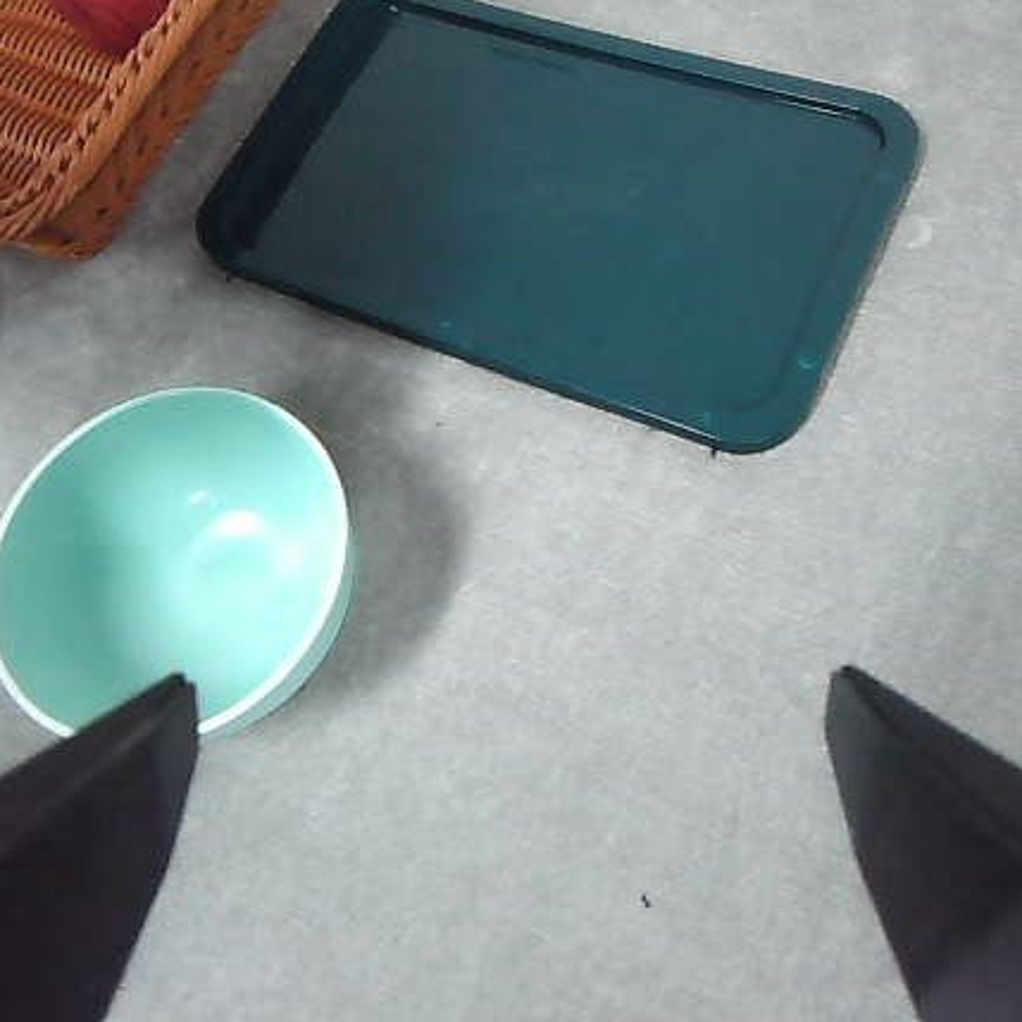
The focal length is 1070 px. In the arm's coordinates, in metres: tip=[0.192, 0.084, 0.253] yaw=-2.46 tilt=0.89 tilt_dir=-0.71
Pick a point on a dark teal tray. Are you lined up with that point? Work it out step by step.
Dark teal tray: pixel (565, 201)
Spot straight below the gripper: (672, 915)
Offset right in the image ~ -0.026 m
Offset up in the image ~ 0.265 m
Image right, in the arm's axes = (cos(yaw), sin(yaw)) = (cos(-2.46), sin(-2.46)) = (-0.777, -0.630)
Image up, in the arm's axes = (-sin(yaw), cos(yaw)) = (0.630, -0.777)
Move = offset right * image right + offset up * image up = -0.026 * (-0.777, -0.630) + 0.265 * (0.630, -0.777) = (0.187, -0.190) m
Target = tip + move = (0.192, 0.084) + (0.187, -0.190) = (0.379, -0.106) m
Distance to move = sqrt(0.187**2 + (-0.190)**2) = 0.267 m
Lined up (within 0.02 m)? 0.267 >= 0.02, so no
